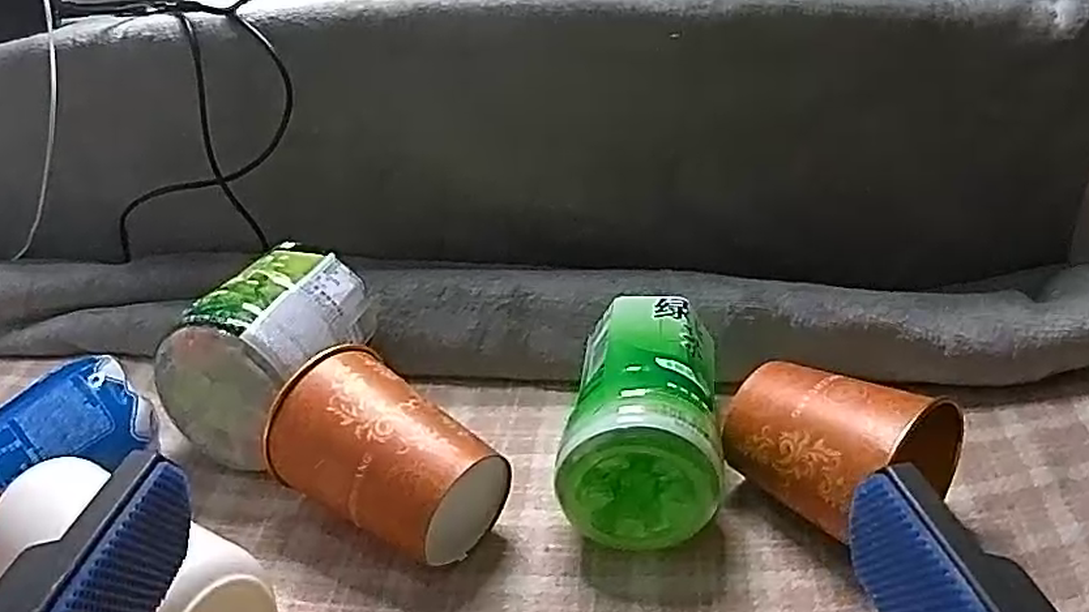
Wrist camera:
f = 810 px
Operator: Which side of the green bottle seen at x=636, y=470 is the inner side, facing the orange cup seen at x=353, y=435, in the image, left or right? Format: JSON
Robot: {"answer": "left"}
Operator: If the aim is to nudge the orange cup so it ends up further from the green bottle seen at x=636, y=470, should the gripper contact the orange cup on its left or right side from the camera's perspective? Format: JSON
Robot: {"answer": "right"}
